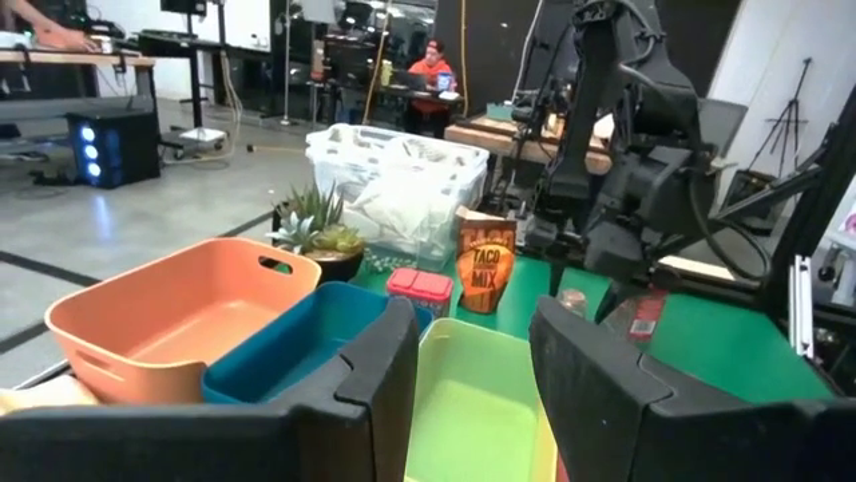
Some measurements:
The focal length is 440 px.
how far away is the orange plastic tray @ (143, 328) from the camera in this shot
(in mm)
429 millimetres
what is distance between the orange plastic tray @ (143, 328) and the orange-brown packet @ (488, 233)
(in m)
0.398 metres
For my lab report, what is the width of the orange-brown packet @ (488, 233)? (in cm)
7.8 centimetres
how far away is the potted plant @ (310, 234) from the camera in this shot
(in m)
0.543 metres
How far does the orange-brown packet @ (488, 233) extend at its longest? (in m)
0.129 metres
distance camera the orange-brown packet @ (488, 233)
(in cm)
56.3 centimetres
